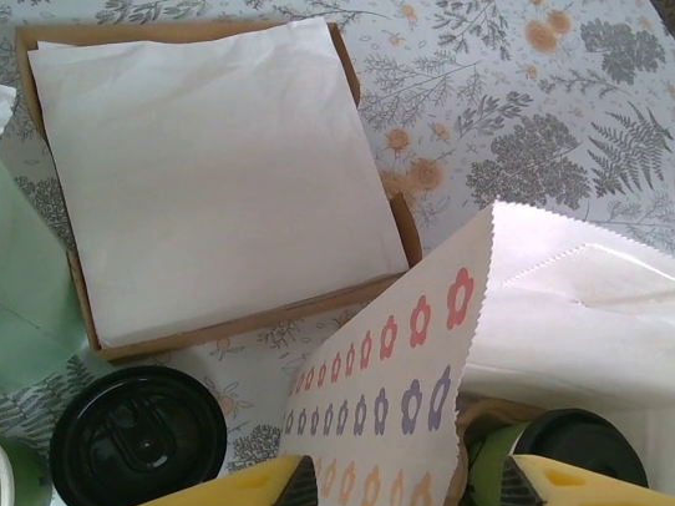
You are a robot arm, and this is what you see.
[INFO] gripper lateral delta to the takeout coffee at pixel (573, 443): 9.4 cm to the right.
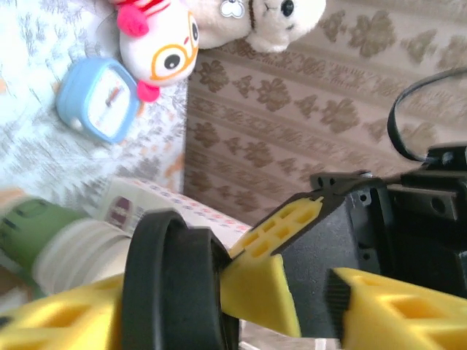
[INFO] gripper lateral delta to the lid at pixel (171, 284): 1.8 cm to the left.
